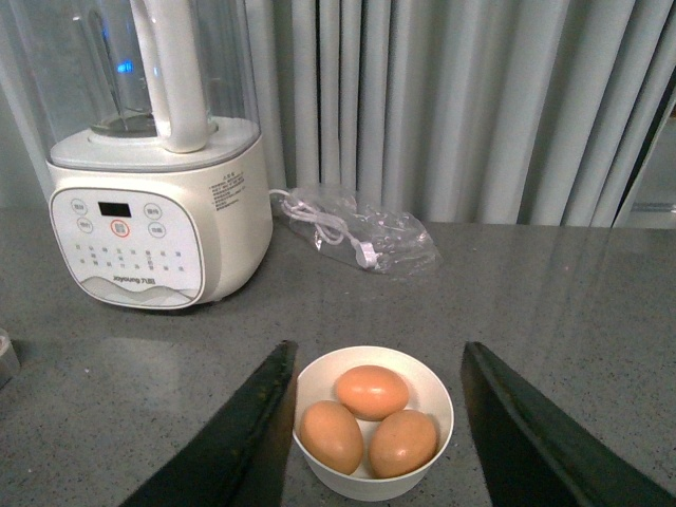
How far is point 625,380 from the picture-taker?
385 millimetres

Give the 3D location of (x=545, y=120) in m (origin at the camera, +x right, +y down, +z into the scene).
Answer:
(0.301, -0.202, 0.608)

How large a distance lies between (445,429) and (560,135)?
50.0cm

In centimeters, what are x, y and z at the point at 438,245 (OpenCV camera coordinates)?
(14.5, -2.0, 60.9)

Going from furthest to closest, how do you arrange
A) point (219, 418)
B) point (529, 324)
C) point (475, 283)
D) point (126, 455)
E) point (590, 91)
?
point (590, 91) > point (475, 283) > point (529, 324) > point (126, 455) > point (219, 418)

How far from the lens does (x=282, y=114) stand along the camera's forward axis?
603 mm

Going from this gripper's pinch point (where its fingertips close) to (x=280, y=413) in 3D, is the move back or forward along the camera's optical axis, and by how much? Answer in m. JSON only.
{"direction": "back", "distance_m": 0.017}

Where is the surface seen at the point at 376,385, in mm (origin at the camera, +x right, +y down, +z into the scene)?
(29, 96, 322)

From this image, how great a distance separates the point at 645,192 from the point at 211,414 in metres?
0.697

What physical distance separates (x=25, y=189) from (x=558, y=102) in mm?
848

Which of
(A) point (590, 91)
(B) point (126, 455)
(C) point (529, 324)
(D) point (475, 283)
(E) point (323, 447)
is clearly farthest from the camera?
(A) point (590, 91)

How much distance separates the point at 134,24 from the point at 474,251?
476 mm

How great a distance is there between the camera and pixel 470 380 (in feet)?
0.309

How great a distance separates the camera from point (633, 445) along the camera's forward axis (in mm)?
328

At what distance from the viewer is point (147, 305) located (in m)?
0.434

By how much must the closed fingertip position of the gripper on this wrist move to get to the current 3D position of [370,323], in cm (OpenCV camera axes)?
(2.6, 4.7, 35.3)

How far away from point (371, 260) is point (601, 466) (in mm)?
469

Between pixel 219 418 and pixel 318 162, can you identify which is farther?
pixel 318 162

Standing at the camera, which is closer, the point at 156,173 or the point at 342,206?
the point at 156,173

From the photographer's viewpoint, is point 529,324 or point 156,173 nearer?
point 156,173

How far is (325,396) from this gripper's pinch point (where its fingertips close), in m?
0.255

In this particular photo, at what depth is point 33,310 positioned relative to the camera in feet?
1.535

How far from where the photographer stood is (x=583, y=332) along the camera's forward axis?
1.455ft

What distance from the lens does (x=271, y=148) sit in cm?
60.8

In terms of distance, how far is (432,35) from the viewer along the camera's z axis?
55.5 cm

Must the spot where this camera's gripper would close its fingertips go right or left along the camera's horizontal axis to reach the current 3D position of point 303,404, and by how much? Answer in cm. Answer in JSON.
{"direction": "left", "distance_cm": 3.5}

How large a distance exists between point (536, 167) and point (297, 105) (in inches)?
14.87
